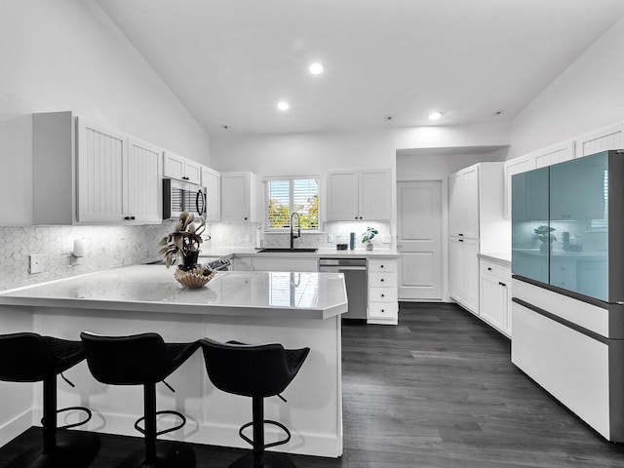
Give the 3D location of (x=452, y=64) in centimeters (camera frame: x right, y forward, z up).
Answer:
(152, 347, 182)

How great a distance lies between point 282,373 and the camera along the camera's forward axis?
4.55 ft

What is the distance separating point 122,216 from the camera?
2.59m

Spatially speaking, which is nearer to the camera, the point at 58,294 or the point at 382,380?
the point at 58,294

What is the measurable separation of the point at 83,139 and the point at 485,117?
4.62m

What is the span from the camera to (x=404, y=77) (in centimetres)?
370

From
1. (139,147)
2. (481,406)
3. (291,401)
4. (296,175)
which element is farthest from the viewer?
(296,175)

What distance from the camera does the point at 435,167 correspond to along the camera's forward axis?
17.3ft

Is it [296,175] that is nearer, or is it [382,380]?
[382,380]

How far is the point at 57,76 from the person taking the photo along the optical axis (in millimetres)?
2422

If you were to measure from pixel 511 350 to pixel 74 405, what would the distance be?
363 centimetres

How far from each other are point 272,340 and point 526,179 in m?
2.38

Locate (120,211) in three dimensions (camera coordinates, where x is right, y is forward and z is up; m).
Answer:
(-1.53, 2.56, 0.18)

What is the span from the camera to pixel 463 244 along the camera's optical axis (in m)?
4.68

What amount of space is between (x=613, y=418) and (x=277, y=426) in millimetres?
1966

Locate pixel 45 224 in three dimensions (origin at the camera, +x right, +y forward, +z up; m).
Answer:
(-1.83, 2.21, 0.06)

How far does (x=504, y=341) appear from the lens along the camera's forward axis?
3547mm

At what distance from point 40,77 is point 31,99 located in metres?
0.20

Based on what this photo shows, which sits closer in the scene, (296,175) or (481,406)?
(481,406)

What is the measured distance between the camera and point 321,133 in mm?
4902

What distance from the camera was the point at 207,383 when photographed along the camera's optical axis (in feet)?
6.35

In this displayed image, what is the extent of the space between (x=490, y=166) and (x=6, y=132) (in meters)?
4.75

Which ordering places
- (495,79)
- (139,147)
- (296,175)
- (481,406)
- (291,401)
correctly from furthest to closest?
(296,175) → (495,79) → (139,147) → (481,406) → (291,401)
